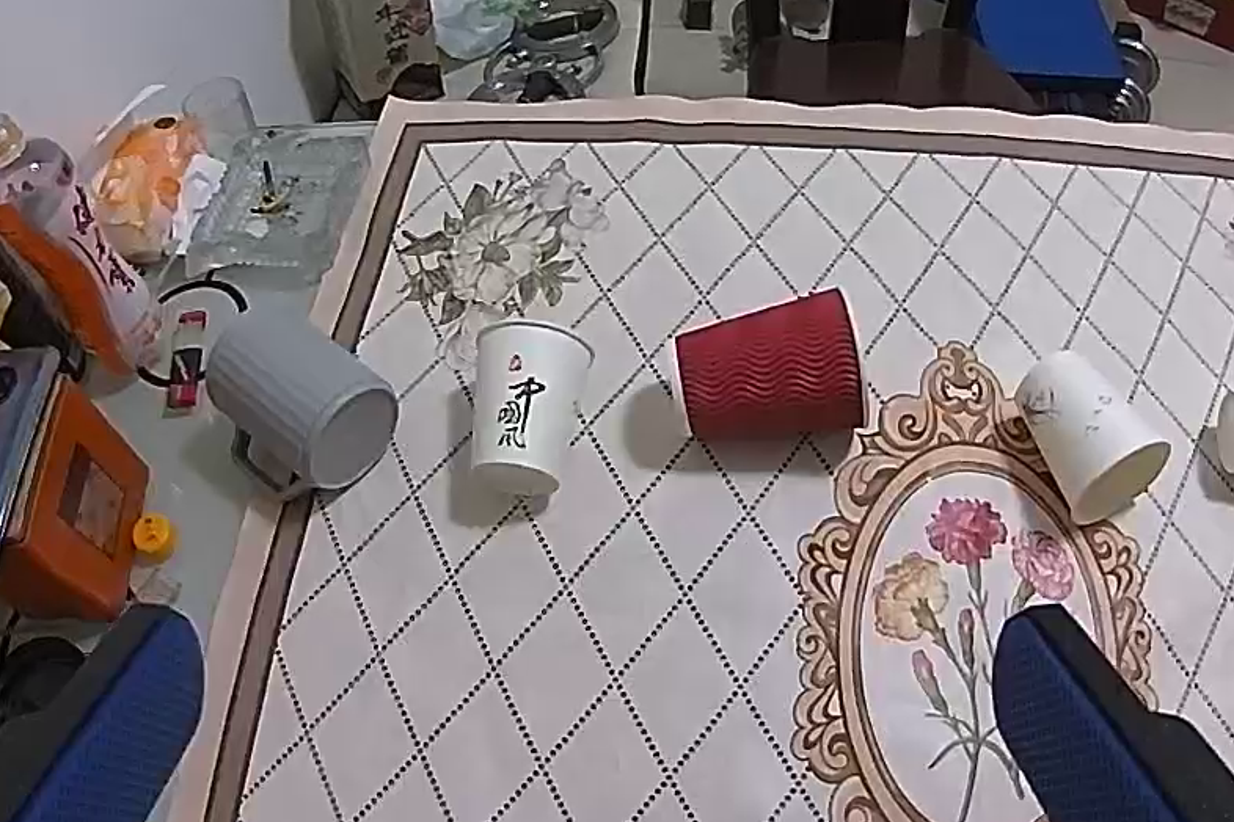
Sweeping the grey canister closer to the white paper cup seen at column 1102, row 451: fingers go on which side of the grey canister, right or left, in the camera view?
Left.
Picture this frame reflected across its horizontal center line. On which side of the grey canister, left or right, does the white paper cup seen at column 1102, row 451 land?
Right.
